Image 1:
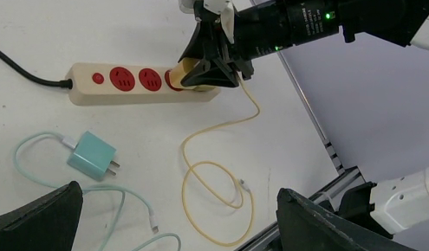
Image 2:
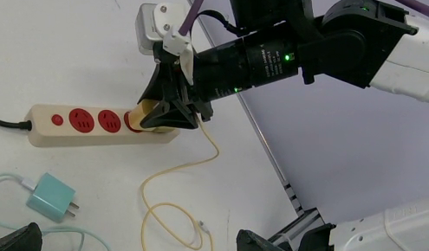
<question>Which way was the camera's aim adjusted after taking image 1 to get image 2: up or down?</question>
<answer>up</answer>
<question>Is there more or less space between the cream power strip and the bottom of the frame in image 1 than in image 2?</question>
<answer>more</answer>
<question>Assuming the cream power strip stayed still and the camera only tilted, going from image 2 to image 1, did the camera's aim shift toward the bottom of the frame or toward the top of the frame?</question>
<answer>toward the bottom of the frame</answer>
